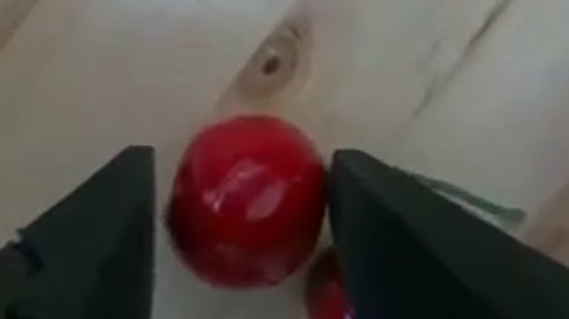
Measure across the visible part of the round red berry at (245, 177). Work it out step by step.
Physical size ≈ 2.6 cm
Endpoints: (245, 114), (245, 287)
Size in pixels = 287 - 114 = 173 px
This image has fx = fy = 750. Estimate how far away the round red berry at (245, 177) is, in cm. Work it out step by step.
Distance from the camera = focal length * physical size / size in pixels = 750 * 2.6 / 173 = 11.3 cm
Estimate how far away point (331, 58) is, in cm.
13.2
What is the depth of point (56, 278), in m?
0.067
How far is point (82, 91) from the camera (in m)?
0.121
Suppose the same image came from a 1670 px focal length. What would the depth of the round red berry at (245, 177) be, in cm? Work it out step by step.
Distance from the camera = focal length * physical size / size in pixels = 1670 * 2.6 / 173 = 25.1 cm
